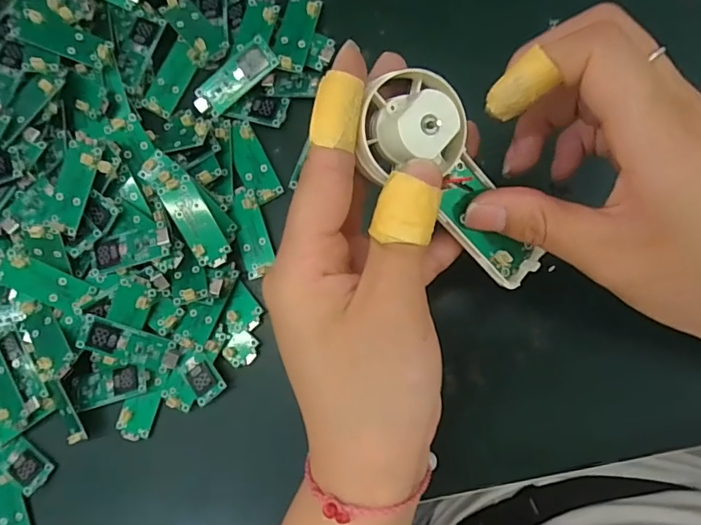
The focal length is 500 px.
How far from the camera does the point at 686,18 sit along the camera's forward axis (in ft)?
0.854

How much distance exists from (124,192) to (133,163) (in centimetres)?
1.7

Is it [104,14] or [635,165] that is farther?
[104,14]

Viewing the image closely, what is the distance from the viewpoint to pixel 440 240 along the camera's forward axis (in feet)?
0.634

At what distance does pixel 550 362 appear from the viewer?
0.815ft

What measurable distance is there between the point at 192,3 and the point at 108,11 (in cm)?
5.1

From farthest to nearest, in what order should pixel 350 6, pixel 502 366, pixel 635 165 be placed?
pixel 350 6, pixel 502 366, pixel 635 165

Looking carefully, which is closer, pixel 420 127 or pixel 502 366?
pixel 420 127

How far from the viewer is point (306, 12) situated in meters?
0.281

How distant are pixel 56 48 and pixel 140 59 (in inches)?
1.65

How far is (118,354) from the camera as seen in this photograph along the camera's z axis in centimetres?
26.6

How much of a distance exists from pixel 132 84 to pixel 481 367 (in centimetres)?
24.9

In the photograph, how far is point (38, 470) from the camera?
278 millimetres

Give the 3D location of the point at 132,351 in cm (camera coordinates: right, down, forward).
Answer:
(-11.6, 4.7, 26.6)

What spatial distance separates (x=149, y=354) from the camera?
268mm

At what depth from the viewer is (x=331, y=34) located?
286 millimetres

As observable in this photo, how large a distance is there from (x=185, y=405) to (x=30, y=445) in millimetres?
94

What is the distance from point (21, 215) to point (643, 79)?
0.278 m

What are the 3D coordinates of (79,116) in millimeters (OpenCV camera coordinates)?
(-151, -81, 281)

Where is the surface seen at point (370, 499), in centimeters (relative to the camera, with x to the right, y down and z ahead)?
(0.7, 7.7, 16.3)

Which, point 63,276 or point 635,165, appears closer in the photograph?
point 635,165

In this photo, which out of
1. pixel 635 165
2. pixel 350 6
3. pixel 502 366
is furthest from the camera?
pixel 350 6

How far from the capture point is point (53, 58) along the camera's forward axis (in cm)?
26.8
